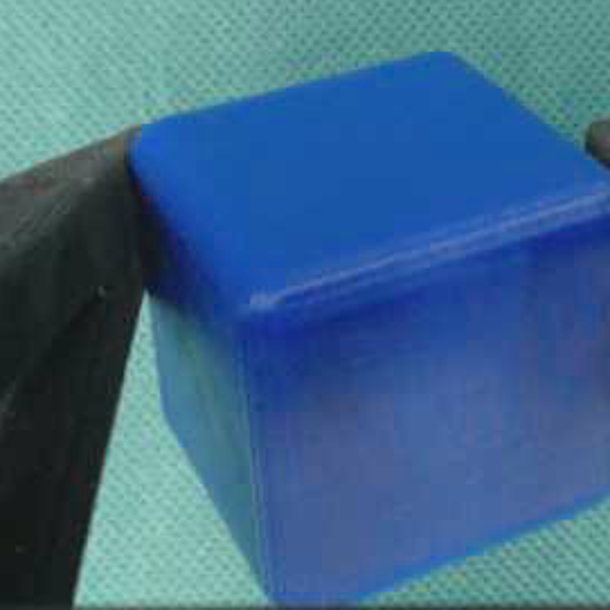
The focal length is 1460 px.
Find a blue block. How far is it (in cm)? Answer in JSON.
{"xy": [383, 325], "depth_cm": 12.2}
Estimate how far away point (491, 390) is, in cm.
13.0
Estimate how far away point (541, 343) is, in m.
0.130
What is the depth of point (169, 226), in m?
0.130
